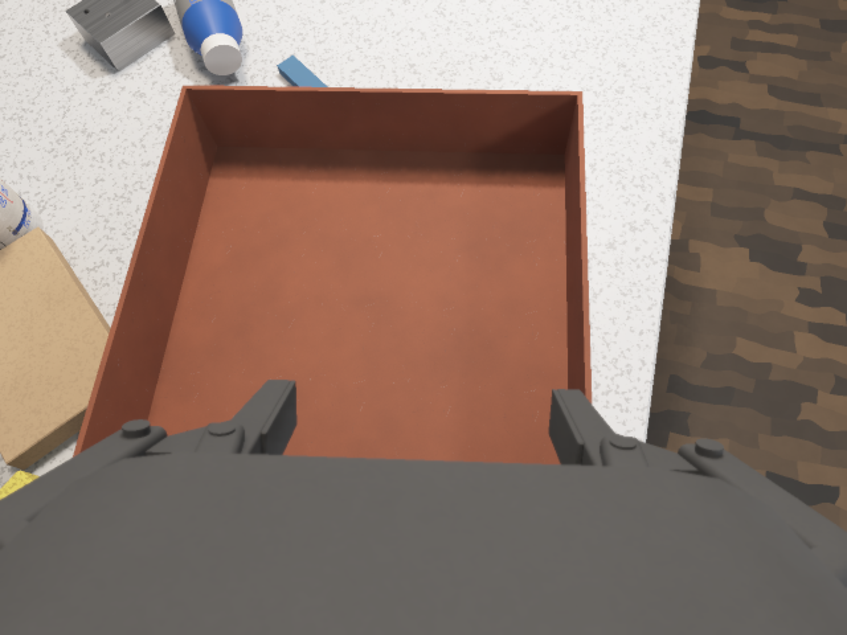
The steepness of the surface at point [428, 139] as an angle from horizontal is 90°.
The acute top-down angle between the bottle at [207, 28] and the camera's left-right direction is 69°.
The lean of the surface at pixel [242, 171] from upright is 90°.
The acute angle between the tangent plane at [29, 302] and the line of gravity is 90°.
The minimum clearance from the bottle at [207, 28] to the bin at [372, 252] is 6.1 centimeters.
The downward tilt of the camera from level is 66°.
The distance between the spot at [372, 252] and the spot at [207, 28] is 23.3 centimeters.
